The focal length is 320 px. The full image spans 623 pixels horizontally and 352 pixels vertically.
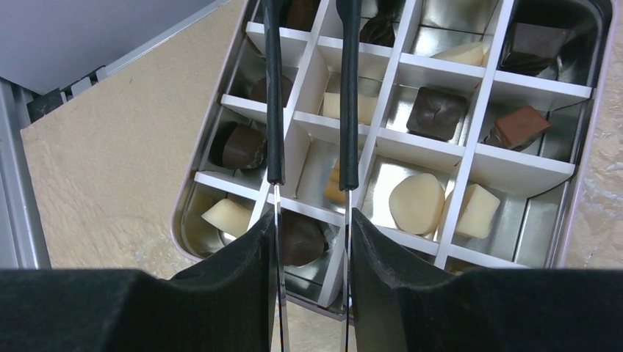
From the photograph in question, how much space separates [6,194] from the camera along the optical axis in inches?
10.65

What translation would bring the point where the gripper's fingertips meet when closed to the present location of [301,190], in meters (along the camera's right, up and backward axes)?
(-0.009, 0.009, -0.060)

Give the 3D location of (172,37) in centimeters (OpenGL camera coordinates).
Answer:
(-11.9, 11.9, -26.0)

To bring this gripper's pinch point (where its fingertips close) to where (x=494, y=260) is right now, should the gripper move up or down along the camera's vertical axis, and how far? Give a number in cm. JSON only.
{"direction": "down", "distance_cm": 2.0}

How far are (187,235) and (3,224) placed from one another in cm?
21.2

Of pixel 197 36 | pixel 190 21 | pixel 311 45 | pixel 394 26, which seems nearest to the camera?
pixel 311 45

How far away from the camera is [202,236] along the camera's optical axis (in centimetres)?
18.2

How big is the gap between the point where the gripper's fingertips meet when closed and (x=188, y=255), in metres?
0.071

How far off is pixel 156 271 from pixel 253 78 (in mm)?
154

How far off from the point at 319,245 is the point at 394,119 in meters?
0.088

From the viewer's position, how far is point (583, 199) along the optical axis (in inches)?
7.03

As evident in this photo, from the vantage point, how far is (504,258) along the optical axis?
0.593 feet

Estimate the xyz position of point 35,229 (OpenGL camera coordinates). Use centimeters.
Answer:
(-23.2, -4.0, -26.0)

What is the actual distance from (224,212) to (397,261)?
0.415ft

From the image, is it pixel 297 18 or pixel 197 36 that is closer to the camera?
pixel 297 18

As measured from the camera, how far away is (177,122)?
0.246 meters

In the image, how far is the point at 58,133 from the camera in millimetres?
272

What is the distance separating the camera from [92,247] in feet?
0.805

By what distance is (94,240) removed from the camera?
24.6 cm

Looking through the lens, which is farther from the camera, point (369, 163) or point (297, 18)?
point (297, 18)

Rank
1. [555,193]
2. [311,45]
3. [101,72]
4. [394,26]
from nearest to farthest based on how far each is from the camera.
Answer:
[555,193] < [311,45] < [394,26] < [101,72]

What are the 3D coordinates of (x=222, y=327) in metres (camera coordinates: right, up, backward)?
(-0.017, -0.026, -0.056)

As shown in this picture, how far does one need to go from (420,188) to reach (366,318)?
106 mm

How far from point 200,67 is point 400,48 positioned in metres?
0.162

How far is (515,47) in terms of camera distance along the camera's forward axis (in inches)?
6.60

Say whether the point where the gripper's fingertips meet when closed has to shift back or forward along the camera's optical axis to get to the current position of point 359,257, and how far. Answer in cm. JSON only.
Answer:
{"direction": "back", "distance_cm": 5.7}

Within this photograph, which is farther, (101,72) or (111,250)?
(101,72)
